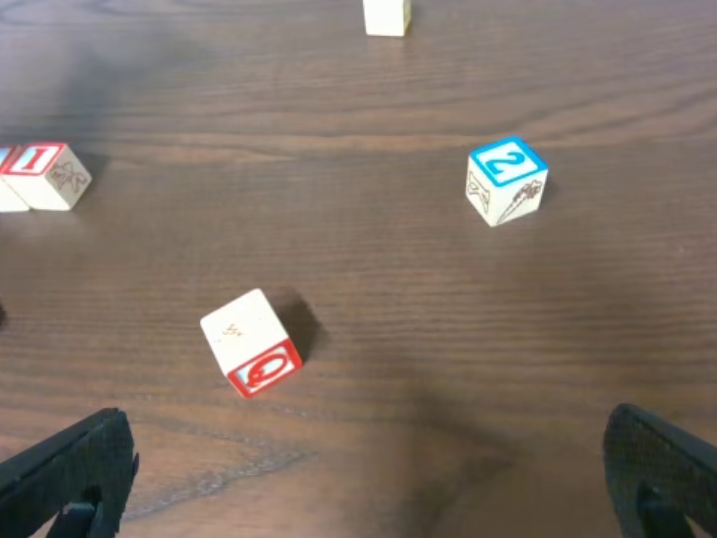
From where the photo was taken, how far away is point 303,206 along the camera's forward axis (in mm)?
283

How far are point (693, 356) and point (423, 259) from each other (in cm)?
12.7

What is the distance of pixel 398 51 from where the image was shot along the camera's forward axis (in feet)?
1.200

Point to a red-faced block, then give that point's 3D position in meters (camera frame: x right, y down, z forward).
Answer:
[254,344], at (-0.043, 0.032, 0.204)

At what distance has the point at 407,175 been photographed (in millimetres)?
288

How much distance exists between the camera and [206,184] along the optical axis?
0.304 metres

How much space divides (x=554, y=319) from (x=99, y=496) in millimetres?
194

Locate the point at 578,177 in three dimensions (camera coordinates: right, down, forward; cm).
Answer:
(12.5, -5.2, 27.2)

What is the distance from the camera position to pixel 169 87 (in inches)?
14.73

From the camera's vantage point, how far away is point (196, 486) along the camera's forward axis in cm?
19.9

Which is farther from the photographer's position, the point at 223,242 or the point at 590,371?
the point at 223,242

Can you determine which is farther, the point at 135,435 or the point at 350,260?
the point at 350,260

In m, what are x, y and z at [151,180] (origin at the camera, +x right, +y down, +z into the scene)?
(-0.133, -0.057, 0.313)

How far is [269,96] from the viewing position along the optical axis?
0.351 metres

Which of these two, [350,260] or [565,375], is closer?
[565,375]

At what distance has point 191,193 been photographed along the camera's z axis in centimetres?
30.1

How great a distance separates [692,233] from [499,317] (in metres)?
0.111

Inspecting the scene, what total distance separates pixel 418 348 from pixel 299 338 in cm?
5.7
